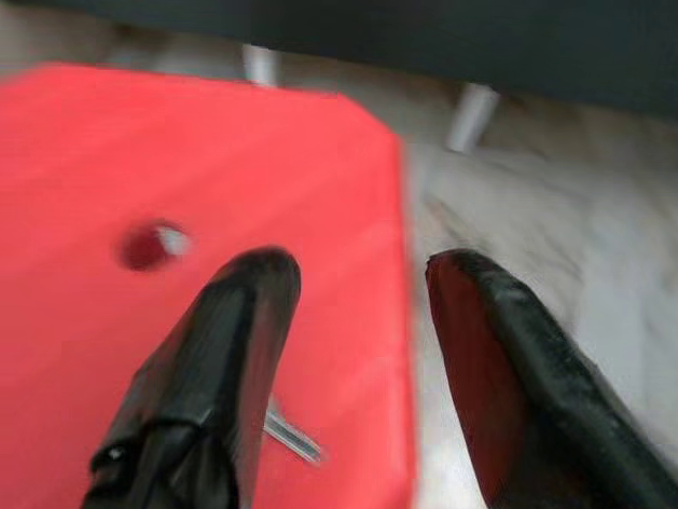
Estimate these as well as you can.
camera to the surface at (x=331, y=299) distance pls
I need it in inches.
Approximately 8.2 inches.
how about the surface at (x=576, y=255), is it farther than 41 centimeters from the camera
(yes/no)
Yes.
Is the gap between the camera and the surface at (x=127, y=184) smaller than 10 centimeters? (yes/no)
No.
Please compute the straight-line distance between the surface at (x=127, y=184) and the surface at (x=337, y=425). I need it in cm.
Approximately 16.4 centimeters.
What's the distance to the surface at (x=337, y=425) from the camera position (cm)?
Looks like 17.8 centimeters.
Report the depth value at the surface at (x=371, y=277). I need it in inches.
8.6 inches from the camera.
